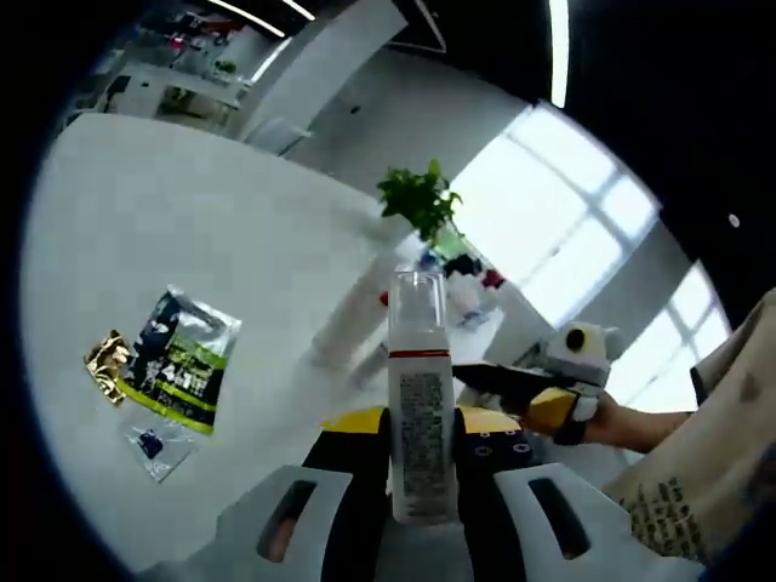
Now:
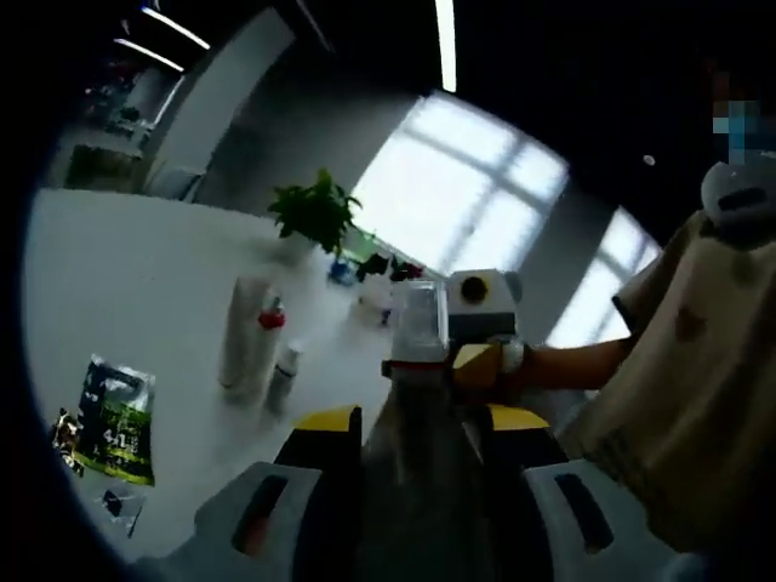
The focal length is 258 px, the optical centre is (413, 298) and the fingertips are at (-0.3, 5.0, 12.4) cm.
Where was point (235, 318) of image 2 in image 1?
[360, 290]
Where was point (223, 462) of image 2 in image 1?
[299, 426]
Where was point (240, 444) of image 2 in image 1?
[317, 410]
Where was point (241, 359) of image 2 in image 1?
[346, 329]
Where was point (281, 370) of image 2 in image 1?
[385, 349]
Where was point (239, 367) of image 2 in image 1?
[341, 336]
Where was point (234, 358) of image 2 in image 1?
[343, 328]
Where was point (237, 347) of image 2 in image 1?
[350, 318]
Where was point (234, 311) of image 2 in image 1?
[361, 284]
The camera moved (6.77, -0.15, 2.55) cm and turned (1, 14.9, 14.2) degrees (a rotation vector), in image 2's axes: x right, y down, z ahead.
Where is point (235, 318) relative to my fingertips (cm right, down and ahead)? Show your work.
Match in image 1: (360, 290)
Lens distortion: too large to triangulate
Depth ≈ 23.4 cm
Right of the camera ≈ -19.6 cm
Down from the camera ≈ 2.2 cm
Offset = (right, down, depth) - fingertips = (-19.6, 2.2, 23.4) - (-0.3, 5.0, 12.4) = (-19.3, -2.8, 11.0) cm
Between the fingers? no
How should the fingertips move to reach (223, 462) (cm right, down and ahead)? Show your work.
Match in image 1: (299, 426)
Lens distortion: too large to triangulate
Depth ≈ 18.7 cm
Right of the camera ≈ -21.8 cm
Down from the camera ≈ 18.9 cm
Offset = (right, down, depth) - fingertips = (-21.8, 18.9, 18.7) - (-0.3, 5.0, 12.4) = (-21.5, 13.9, 6.3) cm
Between the fingers? no
